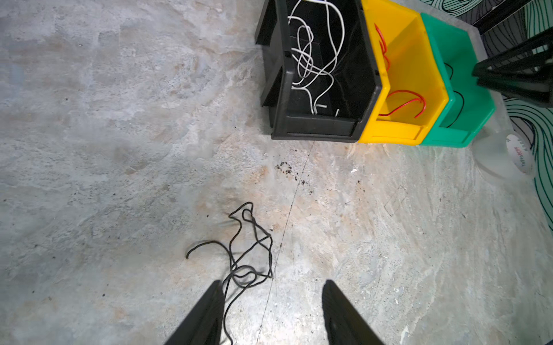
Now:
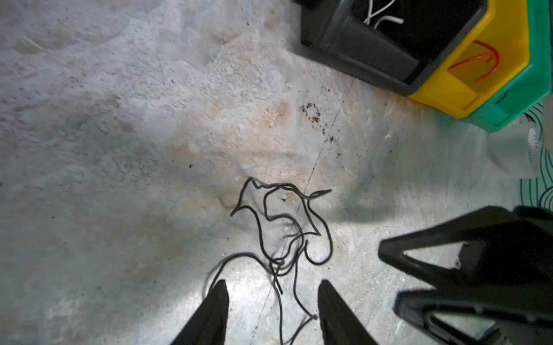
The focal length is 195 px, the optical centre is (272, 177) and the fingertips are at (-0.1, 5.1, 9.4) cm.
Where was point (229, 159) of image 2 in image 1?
[231, 208]
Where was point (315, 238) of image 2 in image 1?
[300, 256]
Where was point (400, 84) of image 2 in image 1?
[344, 137]
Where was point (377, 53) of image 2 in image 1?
[316, 125]
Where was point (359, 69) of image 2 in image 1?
[309, 136]
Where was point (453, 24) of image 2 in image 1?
[366, 96]
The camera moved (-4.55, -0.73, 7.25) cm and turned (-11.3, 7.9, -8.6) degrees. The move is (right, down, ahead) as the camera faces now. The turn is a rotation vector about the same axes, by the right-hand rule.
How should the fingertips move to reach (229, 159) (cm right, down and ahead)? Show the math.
Match in image 1: (231, 208)
Lens distortion: small
Corrected for the turn = (231, 208) rotated by (11.3, -7.9, 8.6) degrees = (201, 161)
Parallax in x = 201 - 229 = -28 px
Pixels from centre = 201 - 272 = -71 px
Depth = (focal length * move right - pixels from centre * move ahead) / parallax = (195 * (-4.55) - (-71) * 7.25) / (-28) = (-887.25 - (-514.75)) / (-28) = -372.5 / (-28) = 13.3 cm
Right of the camera = (x - centre x) * depth / focal length = (229 - 272) * 13.3 / 195 = -2.9 cm
Down from the camera = (y - centre y) * depth / focal length = (159 - 177) * 13.3 / 195 = -1.2 cm
Offset = (right, down, depth) - fingertips = (-2.9, -1.2, 13.3) - (-0.1, 5.1, 9.4) = (-2.8, -6.3, 3.9) cm
Would the fingertips close on that exact spot? no
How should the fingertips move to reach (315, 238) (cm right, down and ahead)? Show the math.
Match in image 1: (300, 256)
Lens distortion: small
Corrected for the turn = (300, 256) rotated by (11.3, -7.9, 8.6) degrees = (264, 215)
Parallax in x = 264 - 315 = -51 px
Pixels from centre = 264 - 272 = -8 px
Depth = (focal length * move right - pixels from centre * move ahead) / parallax = (195 * (-4.55) - (-8) * 7.25) / (-51) = (-887.25 - (-58)) / (-51) = -829.25 / (-51) = 16.3 cm
Right of the camera: about 3.6 cm
Down from the camera: about 4.8 cm
Offset = (right, down, depth) - fingertips = (3.6, 4.8, 16.3) - (-0.1, 5.1, 9.4) = (3.7, -0.3, 6.9) cm
Would the fingertips close on that exact spot? no
